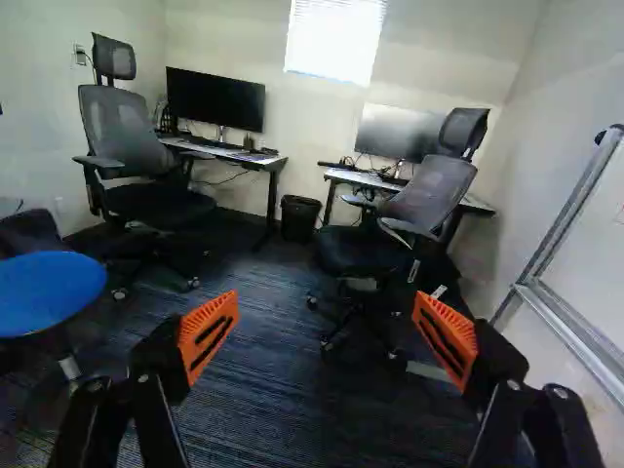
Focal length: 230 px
Less than 5 m between the lens and the dark bin located at x=300, y=216?
=> yes
Would you say the monitor located at x=214, y=98 lies more than 3.3 m from where the camera is?
=> no
Could you work out the distance between the spot at x=326, y=127 and the dark bin located at x=300, y=216, in metres? Roughly is fine. Reply in plain English.
=> About 0.8 m, straight-line.
What distance is the spot at x=143, y=31 from the camera at, in metres? Roughly is fine. Reply in plain English.
=> Approximately 1.7 m.
When you look at this picture and think about how far things are from the camera, which would you say is nearer, the spot at x=229, y=213 or the spot at x=150, y=143? Reply in plain English.
=> It looks like the spot at x=150, y=143 is nearer.
Is the spot at x=326, y=127 at less than 0.8 m from the camera?
=> no
